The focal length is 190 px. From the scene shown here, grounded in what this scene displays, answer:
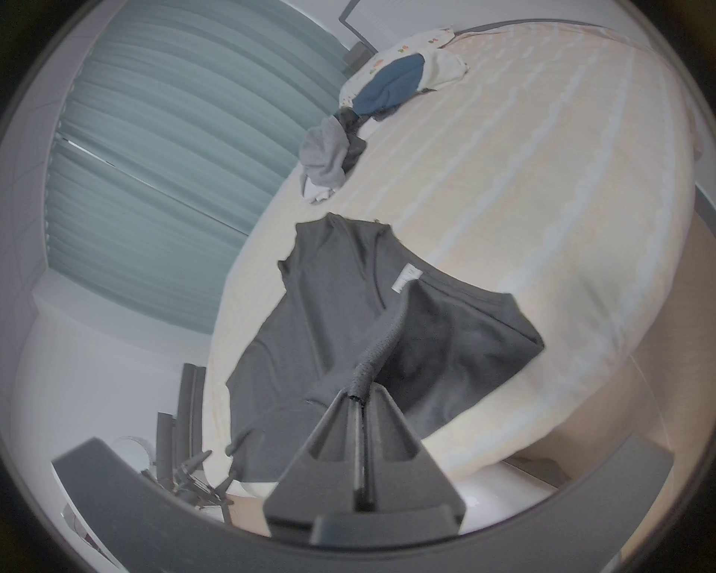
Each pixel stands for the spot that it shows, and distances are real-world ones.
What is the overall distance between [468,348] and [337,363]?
13.7 cm

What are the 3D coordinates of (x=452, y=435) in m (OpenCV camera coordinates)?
(0.071, 0.111, 0.113)

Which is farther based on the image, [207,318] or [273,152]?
[207,318]

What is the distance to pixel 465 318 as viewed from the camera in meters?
0.14

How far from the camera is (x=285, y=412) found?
250mm

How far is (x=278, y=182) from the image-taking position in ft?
4.51

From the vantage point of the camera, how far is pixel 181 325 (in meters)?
1.90

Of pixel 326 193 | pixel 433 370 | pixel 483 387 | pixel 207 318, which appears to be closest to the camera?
pixel 483 387

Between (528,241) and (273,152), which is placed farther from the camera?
(273,152)

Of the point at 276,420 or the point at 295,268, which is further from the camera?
the point at 295,268

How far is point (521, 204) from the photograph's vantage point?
13.3cm

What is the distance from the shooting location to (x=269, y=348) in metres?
0.37

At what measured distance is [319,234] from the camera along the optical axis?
0.37 m

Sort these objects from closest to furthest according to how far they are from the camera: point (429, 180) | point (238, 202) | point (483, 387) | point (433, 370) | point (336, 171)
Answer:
point (483, 387) → point (433, 370) → point (429, 180) → point (336, 171) → point (238, 202)

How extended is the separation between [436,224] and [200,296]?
95.33 inches

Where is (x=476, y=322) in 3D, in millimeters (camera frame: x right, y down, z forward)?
(90, 27, 131)

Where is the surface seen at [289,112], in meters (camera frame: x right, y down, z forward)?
(-0.496, -1.272, 1.072)

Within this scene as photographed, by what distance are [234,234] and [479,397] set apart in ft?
6.31

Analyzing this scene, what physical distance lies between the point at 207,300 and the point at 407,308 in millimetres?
2420

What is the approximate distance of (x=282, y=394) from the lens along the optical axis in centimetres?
27.5

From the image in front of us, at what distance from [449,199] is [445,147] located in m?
0.11

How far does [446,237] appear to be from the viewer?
18.3cm

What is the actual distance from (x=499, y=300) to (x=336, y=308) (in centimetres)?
19.2
